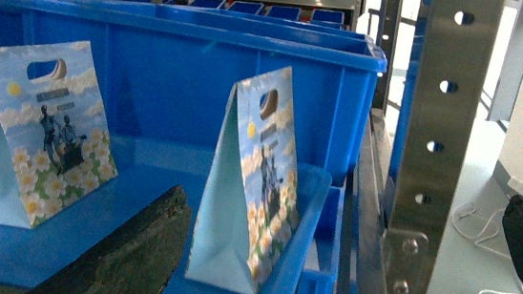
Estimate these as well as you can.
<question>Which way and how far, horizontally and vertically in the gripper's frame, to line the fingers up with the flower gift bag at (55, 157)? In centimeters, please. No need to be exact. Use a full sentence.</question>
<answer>Aligning the claw with the flower gift bag at (55, 157) in the tool frame takes 26 cm to the left and 15 cm down.</answer>
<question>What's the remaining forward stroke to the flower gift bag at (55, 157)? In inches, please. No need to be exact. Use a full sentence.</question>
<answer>In the gripper's forward direction, the gap from the tips to the flower gift bag at (55, 157) measures 8 in.</answer>
